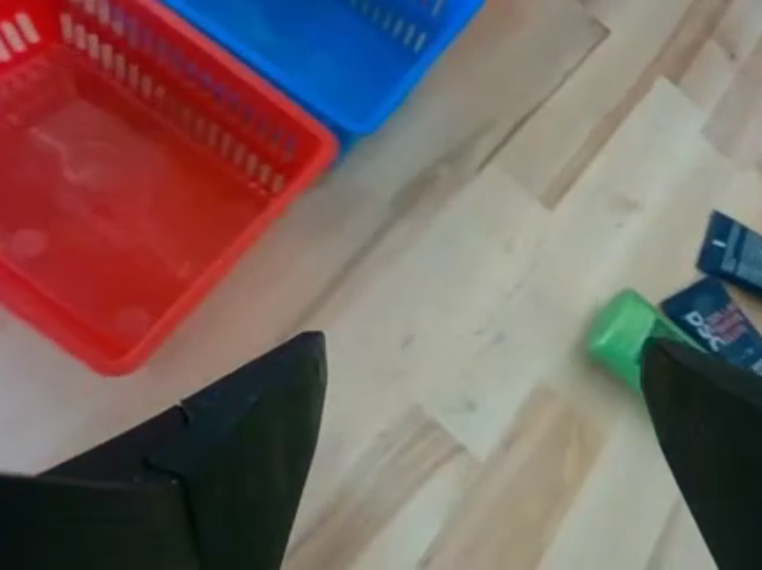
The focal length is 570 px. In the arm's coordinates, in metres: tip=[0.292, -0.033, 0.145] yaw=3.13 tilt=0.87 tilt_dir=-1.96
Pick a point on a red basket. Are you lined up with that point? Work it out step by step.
Red basket: pixel (90, 157)
Spot straight below the gripper: (317, 448)
Error right in the picture: about -0.109 m
Error up in the picture: about 0.118 m
Picture right, in the arm's axes = (cos(yaw), sin(yaw)) = (cos(3.13), sin(3.13)) = (-1.000, 0.012)
Picture up, in the arm's axes = (-sin(yaw), cos(yaw)) = (-0.012, -1.000)
Move = error right * picture right + error up * picture up = -0.109 * (-1.000, 0.012) + 0.118 * (-0.012, -1.000) = (0.108, -0.119) m
Target = tip + move = (0.292, -0.033) + (0.108, -0.119) = (0.400, -0.152) m
Distance to move = sqrt(0.108^2 + (-0.119)^2) = 0.161 m
Lined up (within 0.02 m)? 0.161 >= 0.02, so no
